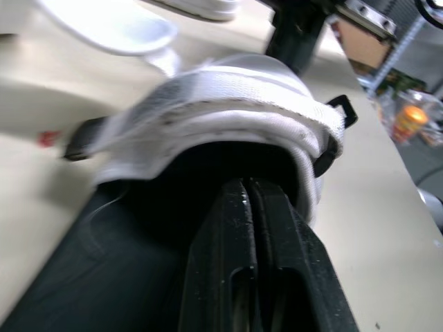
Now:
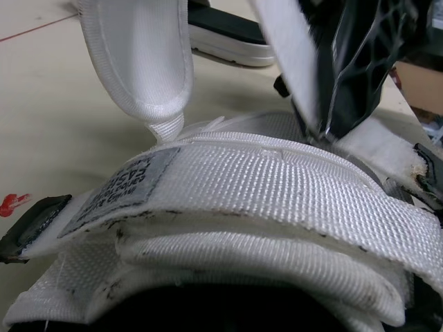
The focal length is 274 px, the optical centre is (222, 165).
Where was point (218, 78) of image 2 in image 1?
[188, 30]
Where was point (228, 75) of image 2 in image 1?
[196, 27]
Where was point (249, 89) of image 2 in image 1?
[215, 41]
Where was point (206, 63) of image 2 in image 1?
[175, 16]
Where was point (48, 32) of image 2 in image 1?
out of view
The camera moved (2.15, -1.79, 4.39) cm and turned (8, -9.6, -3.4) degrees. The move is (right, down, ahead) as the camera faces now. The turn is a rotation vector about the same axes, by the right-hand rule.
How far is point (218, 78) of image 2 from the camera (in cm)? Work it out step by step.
Match in image 1: (188, 30)
Lens distortion: small
Corrected for the turn = (188, 30) rotated by (-8, 9.6, 3.4) degrees = (241, 75)
Parallax in x = 241 - 218 = 23 px
Pixels from centre = 241 - 222 = 19 px
Depth = (focal length · move right - pixels from centre · move ahead) / parallax = (274 · 2.15 - 19 · 4.39) / 23 = (589.1 - 83.41) / 23 = 505.69 / 23 = 22.0 cm
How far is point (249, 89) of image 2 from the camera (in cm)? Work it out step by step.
Match in image 1: (215, 41)
Lens distortion: small
Corrected for the turn = (215, 41) rotated by (-8, 9.6, 3.4) degrees = (266, 85)
Parallax in x = 266 - 249 = 17 px
Pixels from centre = 266 - 222 = 44 px
Depth = (focal length · move right - pixels from centre · move ahead) / parallax = (274 · 2.15 - 44 · 4.39) / 17 = (589.1 - 193.16) / 17 = 395.94 / 17 = 23.3 cm
